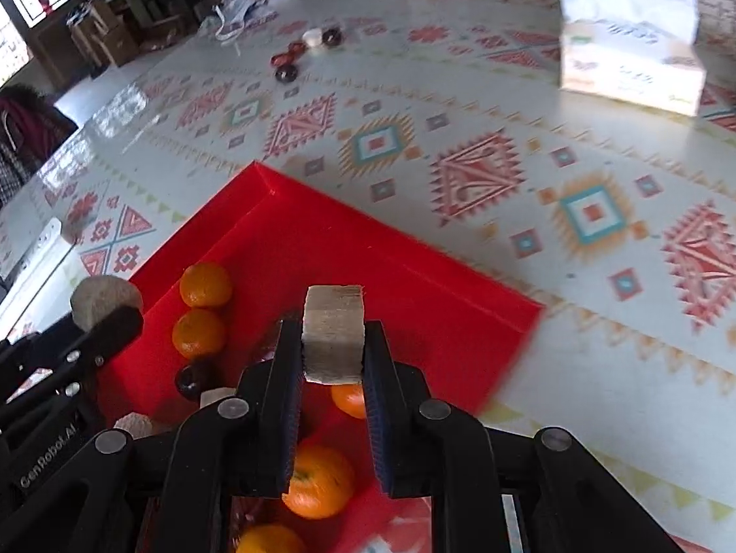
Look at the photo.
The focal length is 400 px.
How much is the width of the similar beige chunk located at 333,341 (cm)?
1.7 cm
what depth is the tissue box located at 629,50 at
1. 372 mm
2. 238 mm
2
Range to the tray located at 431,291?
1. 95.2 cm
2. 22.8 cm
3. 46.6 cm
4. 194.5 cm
2
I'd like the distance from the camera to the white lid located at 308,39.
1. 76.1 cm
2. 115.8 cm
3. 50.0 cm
3
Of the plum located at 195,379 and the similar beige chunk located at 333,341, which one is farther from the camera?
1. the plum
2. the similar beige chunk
1
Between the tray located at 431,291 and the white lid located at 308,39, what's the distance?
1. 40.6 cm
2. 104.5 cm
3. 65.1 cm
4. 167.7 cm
1
